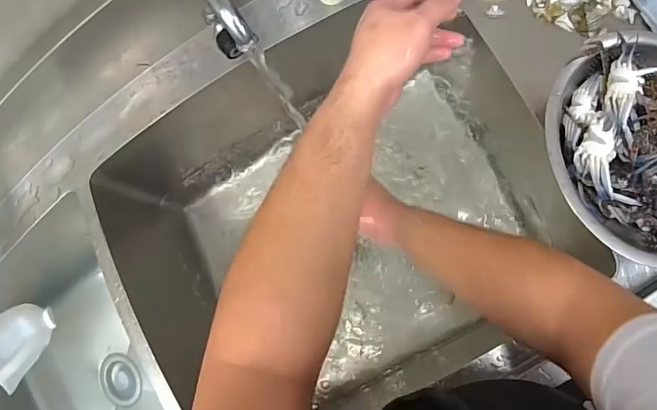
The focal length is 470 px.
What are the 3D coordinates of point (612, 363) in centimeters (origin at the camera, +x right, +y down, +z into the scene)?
(17.3, 9.6, 24.0)

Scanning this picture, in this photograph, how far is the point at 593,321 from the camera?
0.30 metres

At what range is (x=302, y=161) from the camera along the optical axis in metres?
0.35

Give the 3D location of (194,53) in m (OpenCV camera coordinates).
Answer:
(-0.209, -0.227, 0.668)

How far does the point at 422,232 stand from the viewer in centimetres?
46.5

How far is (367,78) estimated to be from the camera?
14.16 inches

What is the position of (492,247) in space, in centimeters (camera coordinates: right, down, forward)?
(14.4, 3.7, 39.7)

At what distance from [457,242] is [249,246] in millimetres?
200

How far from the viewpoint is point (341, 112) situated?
1.164 feet

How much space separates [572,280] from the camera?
0.32 meters

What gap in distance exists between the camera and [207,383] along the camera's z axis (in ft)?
0.96

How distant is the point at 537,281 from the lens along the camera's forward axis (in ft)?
1.14

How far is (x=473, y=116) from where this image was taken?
2.673 ft
